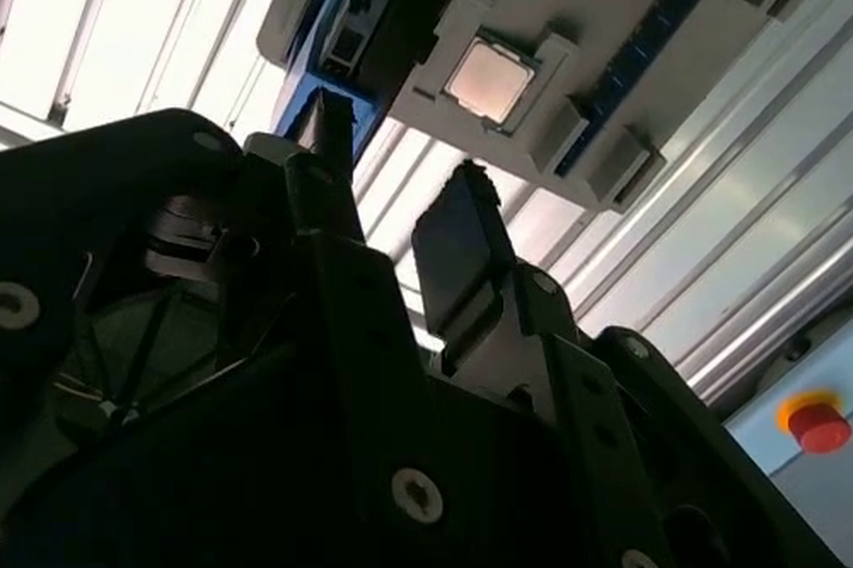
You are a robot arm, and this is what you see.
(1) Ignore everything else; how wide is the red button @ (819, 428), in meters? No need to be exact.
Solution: Something like 0.03 meters.
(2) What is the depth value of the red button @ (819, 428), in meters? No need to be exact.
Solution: 0.38 meters or so.
